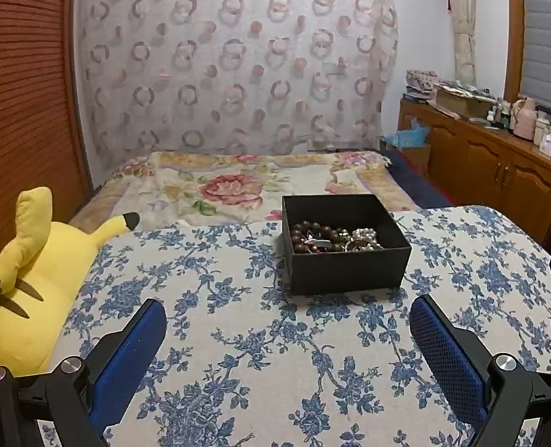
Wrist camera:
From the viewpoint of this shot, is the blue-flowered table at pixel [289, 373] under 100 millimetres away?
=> Nope.
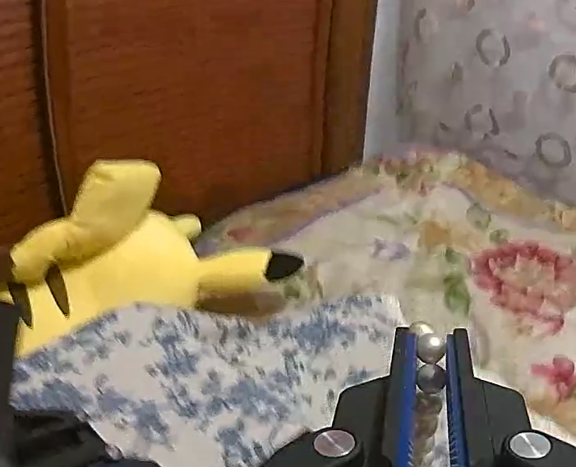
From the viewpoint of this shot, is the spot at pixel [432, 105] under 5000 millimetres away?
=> Yep.
